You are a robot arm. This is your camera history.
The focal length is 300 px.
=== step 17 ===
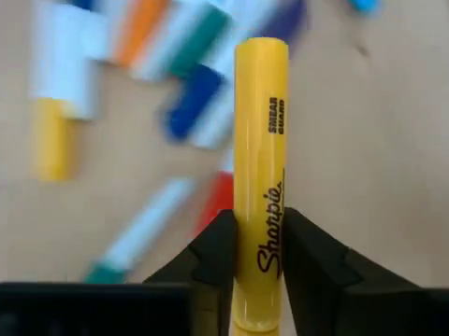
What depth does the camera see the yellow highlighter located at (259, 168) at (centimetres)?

About 9.0 centimeters

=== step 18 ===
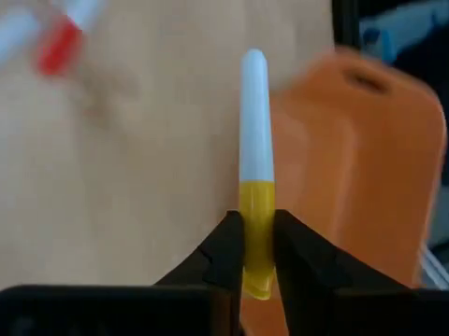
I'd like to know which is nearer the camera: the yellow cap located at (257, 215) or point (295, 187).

The yellow cap located at (257, 215)

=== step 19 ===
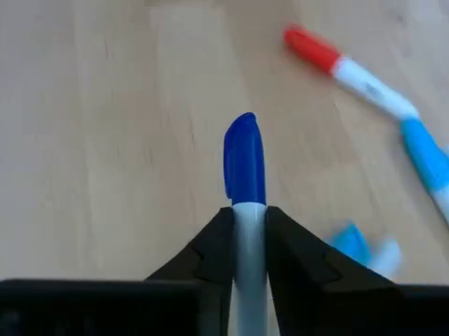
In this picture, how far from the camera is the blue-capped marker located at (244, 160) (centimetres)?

About 11.2 centimeters

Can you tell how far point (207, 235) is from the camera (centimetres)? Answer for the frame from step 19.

About 8.1 centimeters

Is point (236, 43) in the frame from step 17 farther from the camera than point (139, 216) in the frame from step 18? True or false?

False

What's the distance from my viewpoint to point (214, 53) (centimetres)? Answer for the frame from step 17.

About 13.9 centimeters

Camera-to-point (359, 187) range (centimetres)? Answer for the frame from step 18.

About 28.8 centimeters

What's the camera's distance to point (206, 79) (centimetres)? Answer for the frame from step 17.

About 13.8 centimeters

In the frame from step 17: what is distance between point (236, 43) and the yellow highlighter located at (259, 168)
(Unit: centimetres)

About 7.7 centimeters

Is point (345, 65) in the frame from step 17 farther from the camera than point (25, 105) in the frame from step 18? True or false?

False

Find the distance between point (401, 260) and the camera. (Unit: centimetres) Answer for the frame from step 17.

About 14.5 centimeters

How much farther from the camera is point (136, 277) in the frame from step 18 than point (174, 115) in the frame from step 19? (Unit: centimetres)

4.7 centimeters

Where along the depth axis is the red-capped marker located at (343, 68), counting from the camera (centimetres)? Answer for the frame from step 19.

About 17.4 centimeters

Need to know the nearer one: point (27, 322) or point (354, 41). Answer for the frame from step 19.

Point (27, 322)

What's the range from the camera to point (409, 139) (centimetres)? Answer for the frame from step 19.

About 16.1 centimeters

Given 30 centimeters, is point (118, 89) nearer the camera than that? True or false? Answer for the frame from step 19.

True

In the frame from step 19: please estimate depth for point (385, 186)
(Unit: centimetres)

About 16.0 centimeters

